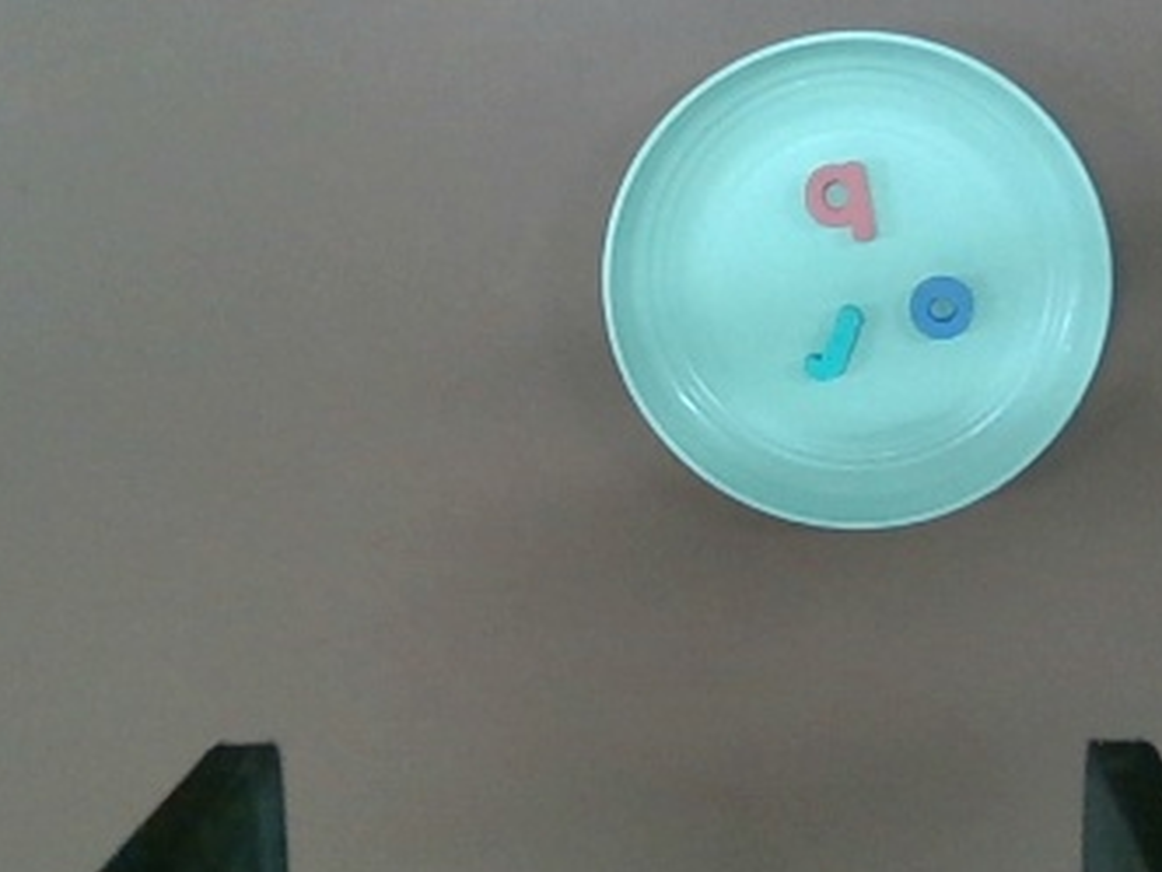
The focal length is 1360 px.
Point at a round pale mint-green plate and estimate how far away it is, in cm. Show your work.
Location: (729, 285)
Edge pixels: (680, 457), (1034, 102)
Size in the image = √((1034 - 680)² + (457 - 102)²) = 501 px
True size ≈ 19.7 cm
Depth = focal length · true size / size in the image = 1360 · 19.7 / 501 = 53.5 cm
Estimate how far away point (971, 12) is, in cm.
53.1
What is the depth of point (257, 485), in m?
0.586
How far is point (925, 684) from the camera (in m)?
0.585
